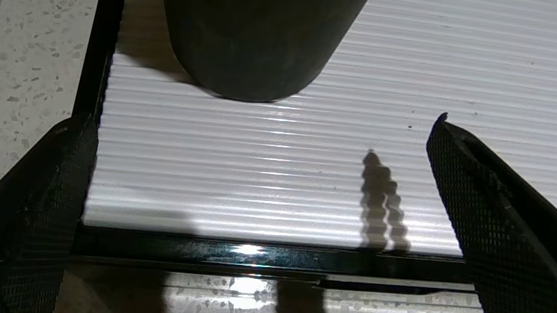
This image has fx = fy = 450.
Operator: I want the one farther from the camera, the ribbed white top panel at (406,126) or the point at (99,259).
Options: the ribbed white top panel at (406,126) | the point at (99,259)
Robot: the ribbed white top panel at (406,126)
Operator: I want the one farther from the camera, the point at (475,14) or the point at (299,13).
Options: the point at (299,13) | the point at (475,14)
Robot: the point at (475,14)
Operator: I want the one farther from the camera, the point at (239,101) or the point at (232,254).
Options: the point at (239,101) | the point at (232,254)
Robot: the point at (239,101)
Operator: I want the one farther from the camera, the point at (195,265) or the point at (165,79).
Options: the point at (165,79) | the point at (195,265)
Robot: the point at (165,79)
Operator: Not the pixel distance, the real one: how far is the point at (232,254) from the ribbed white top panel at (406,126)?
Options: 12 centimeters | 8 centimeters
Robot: 8 centimeters
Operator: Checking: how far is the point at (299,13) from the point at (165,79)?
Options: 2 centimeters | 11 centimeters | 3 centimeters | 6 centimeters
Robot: 6 centimeters
